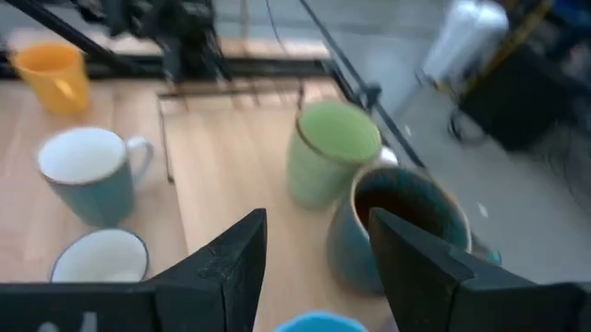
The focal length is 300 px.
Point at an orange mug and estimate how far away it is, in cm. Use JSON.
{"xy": [48, 64], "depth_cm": 50.5}
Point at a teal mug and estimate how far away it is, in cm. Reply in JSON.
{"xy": [83, 157], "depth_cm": 36.1}
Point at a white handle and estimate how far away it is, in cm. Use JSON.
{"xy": [138, 142], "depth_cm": 41.4}
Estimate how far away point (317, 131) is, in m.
0.321
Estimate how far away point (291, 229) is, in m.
0.328
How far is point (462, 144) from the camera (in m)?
2.242
